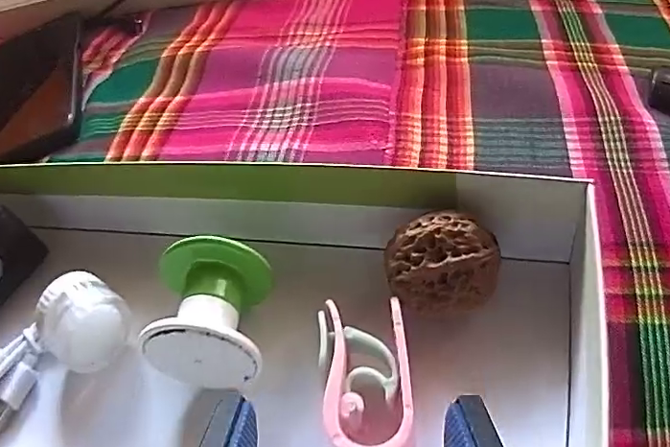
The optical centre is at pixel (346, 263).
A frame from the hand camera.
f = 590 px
Q: where is the walnut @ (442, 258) relative to the camera? answer as x, y, z in cm, using x forward, y right, z up.
A: 15.4, 2.5, 0.1
